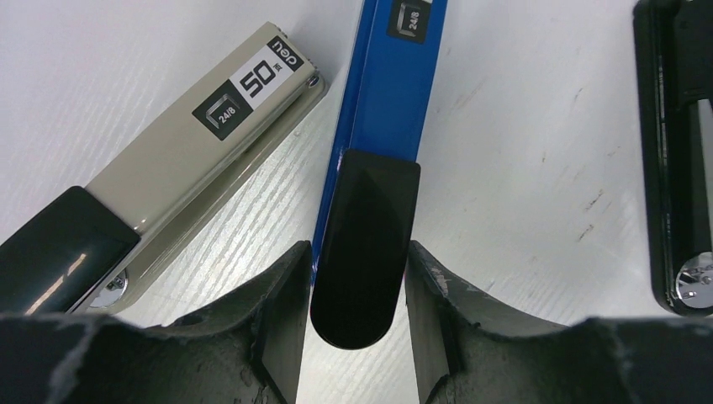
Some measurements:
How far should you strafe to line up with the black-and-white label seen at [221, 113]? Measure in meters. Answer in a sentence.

The sideways correction needed to align the end effector with the black-and-white label seen at [221, 113] is 0.044m left.

